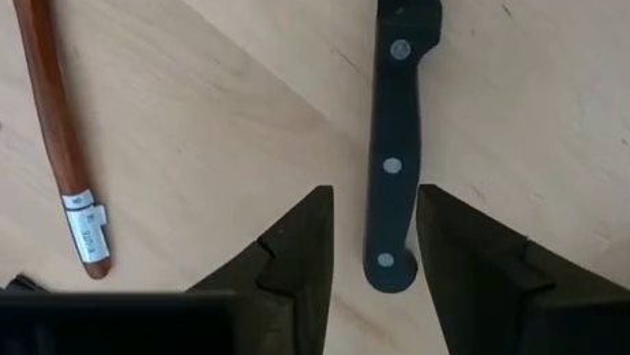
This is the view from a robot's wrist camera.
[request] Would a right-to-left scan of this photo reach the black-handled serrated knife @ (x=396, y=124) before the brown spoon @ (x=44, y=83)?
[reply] yes
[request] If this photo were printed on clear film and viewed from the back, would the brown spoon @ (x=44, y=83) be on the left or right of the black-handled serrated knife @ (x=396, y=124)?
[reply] right
